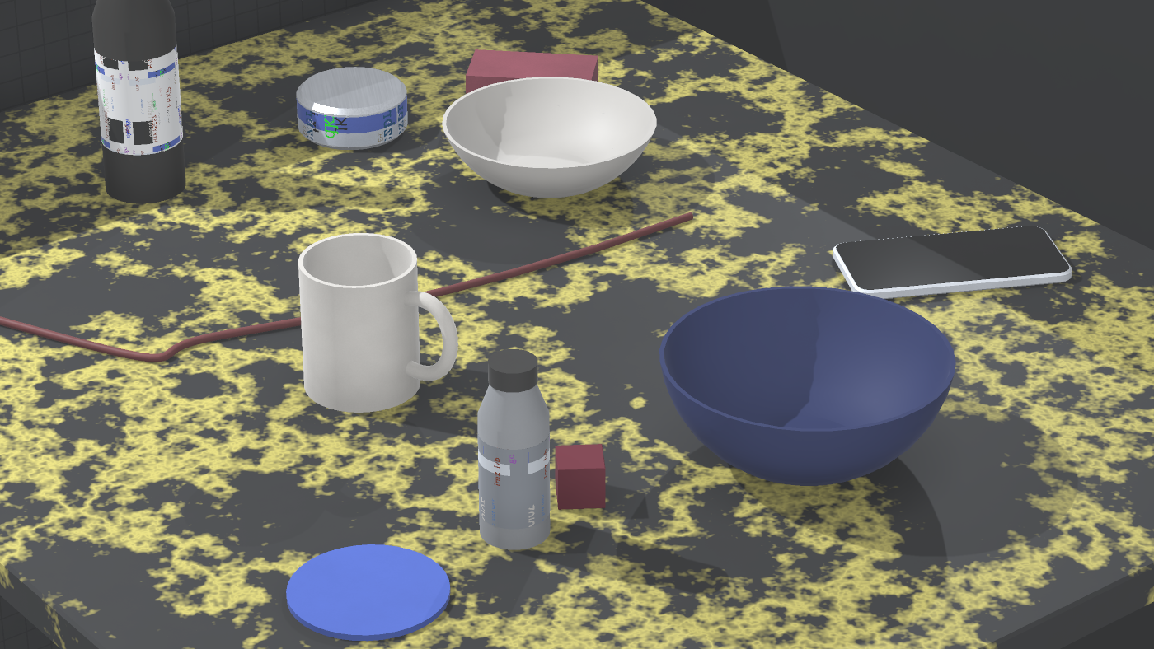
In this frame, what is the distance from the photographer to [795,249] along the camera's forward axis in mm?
2288

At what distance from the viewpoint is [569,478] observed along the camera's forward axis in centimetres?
197.0

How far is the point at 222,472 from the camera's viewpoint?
202.1 centimetres

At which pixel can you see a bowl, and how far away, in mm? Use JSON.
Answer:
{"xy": [806, 380], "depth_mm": 2089}

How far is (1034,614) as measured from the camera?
1.879m

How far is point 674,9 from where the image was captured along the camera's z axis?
9.119 ft

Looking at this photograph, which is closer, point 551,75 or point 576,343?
point 576,343

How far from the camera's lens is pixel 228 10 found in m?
2.595

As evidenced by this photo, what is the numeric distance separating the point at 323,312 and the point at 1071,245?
1.881 feet

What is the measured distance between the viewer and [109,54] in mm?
2300

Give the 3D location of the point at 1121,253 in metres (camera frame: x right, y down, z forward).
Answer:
(0.391, -0.051, 2.283)

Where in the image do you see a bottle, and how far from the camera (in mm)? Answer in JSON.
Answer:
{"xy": [513, 454], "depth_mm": 1908}

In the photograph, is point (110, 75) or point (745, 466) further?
point (110, 75)

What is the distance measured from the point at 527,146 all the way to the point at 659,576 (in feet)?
1.943

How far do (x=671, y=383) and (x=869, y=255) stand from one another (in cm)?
33.1

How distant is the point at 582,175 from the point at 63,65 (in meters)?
0.466

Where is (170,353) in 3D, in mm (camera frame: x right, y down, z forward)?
(-274, 20, 2146)

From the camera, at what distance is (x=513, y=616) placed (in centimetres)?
187.8
